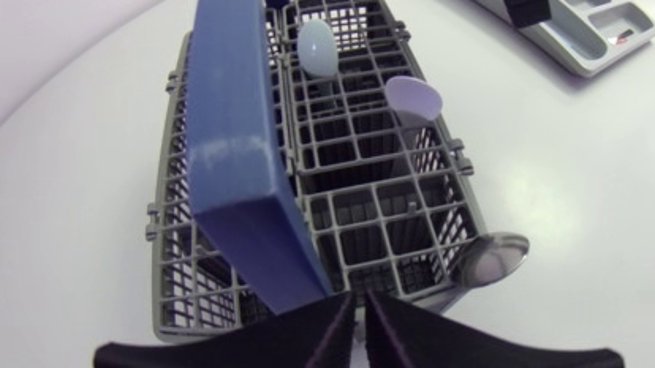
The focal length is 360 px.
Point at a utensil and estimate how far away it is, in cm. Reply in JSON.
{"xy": [412, 95], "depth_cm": 18.3}
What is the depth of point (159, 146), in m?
0.328
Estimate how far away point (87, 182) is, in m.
0.314
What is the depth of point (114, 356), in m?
0.037
